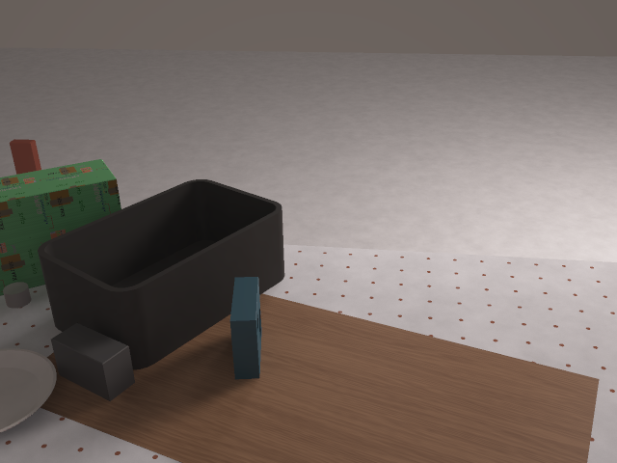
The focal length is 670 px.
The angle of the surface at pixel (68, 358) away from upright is 0°.
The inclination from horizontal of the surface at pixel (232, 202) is 90°.
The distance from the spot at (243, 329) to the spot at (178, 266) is 10.1 cm.
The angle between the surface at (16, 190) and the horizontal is 0°.
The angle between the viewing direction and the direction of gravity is 63°.
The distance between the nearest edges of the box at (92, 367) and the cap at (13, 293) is 14.6 cm.
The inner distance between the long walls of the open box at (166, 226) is 14.8 cm.
